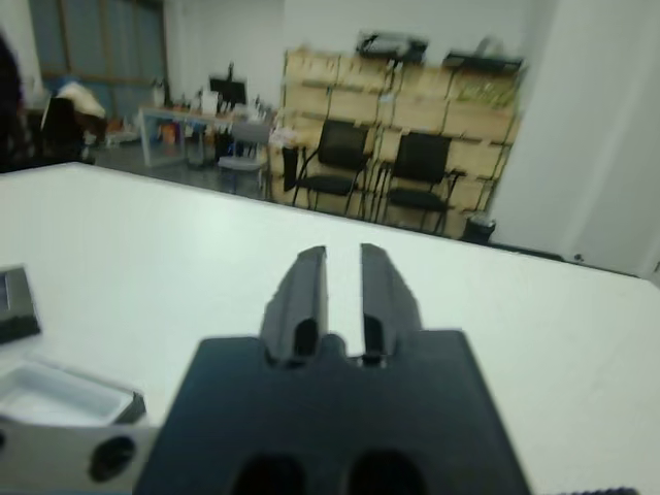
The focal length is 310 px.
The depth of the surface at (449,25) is 2.57 metres.
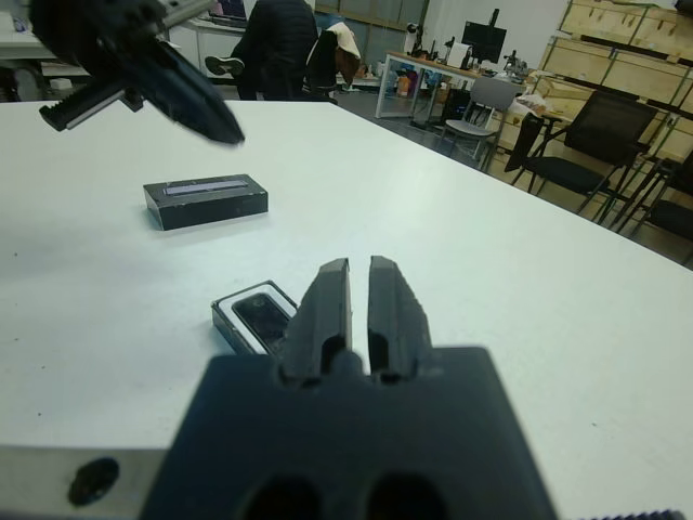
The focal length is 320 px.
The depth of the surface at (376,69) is 4.37 metres.
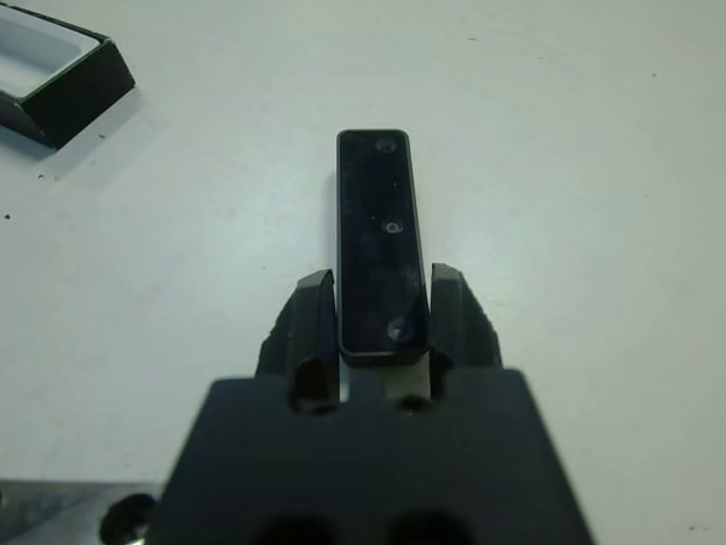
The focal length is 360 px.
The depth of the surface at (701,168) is 0.16 metres.
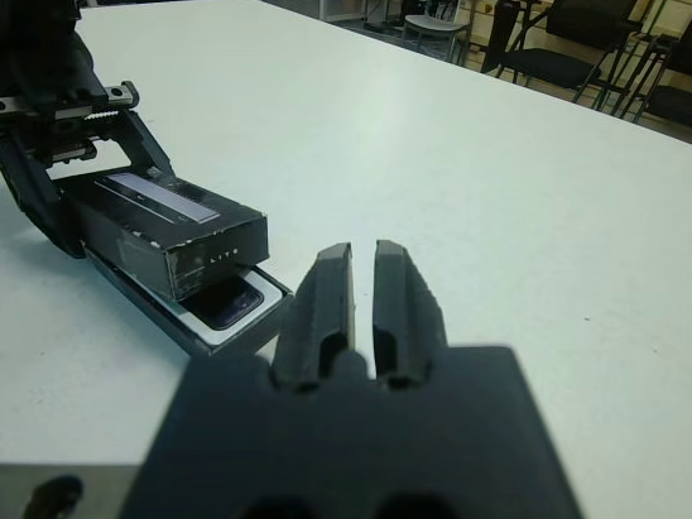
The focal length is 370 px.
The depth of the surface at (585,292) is 0.23 metres.
